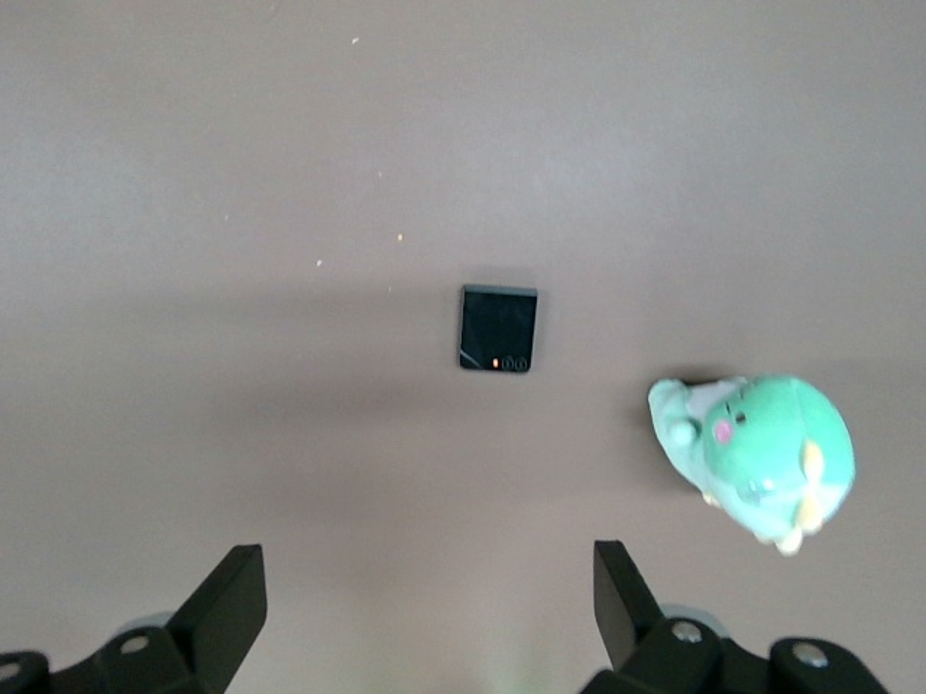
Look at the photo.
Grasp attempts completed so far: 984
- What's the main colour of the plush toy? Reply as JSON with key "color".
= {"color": "mint green"}
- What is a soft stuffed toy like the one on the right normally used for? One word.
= Play
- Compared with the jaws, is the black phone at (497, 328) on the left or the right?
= right
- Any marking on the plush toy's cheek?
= Yes, there's a round pink spot on its cheek.
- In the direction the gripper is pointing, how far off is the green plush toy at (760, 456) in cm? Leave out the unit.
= 23.4
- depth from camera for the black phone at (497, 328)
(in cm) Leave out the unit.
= 54.6
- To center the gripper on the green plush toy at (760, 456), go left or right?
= right
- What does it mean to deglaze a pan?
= Loosening browned bits with liquid
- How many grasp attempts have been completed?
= 984 grasp attempts
